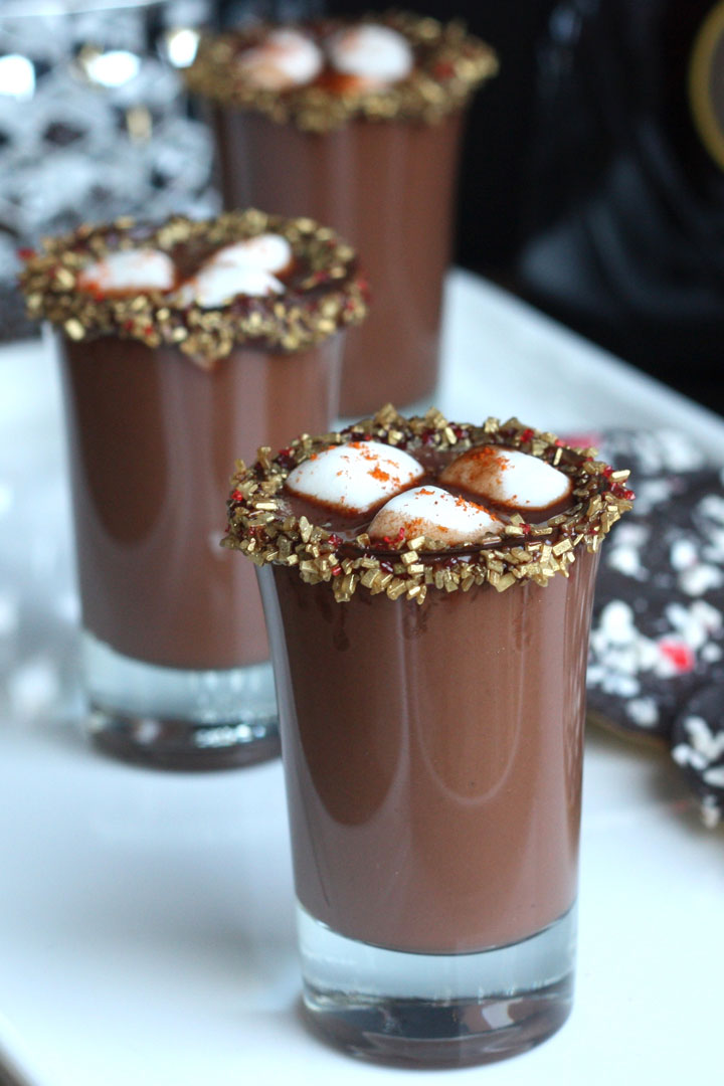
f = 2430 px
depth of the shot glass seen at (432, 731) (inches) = 11.3
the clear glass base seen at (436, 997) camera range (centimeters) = 29.8
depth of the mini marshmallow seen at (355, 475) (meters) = 0.294
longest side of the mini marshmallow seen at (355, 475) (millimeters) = 17
